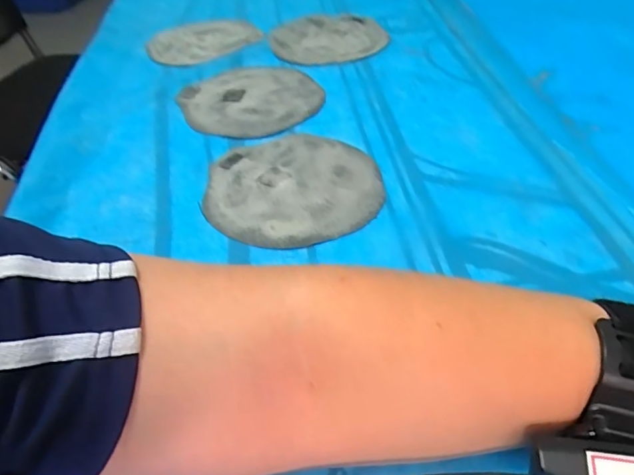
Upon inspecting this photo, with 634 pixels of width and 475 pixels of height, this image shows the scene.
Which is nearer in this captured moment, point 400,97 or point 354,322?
point 354,322

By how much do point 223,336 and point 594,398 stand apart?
169 millimetres

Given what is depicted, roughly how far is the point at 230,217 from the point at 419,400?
0.23 m

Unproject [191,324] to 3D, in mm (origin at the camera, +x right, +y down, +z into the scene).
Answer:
(-58, 40, 226)

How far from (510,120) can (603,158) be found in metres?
0.10

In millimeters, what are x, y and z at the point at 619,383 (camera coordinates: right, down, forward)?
(133, 64, 216)

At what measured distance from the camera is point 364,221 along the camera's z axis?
0.39 meters

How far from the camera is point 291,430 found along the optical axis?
0.23m

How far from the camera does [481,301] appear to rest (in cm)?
23.2

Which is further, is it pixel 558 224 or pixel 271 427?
pixel 558 224

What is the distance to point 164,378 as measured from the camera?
214mm

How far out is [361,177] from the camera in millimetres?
431

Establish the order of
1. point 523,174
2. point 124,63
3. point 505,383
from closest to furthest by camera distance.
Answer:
point 505,383
point 523,174
point 124,63

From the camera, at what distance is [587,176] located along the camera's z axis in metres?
0.42

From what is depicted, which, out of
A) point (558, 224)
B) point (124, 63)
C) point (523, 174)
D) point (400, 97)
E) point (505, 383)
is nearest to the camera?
point (505, 383)

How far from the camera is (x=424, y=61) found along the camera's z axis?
0.58m

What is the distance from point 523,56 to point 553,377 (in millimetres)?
517

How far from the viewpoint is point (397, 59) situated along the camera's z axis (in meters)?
0.61

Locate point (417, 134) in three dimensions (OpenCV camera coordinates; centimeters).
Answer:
(10.0, -10.3, 49.1)

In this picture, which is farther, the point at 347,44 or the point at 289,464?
the point at 347,44

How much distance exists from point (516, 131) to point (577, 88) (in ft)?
0.42

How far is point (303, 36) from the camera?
65.5 centimetres

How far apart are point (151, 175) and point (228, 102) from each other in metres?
0.13
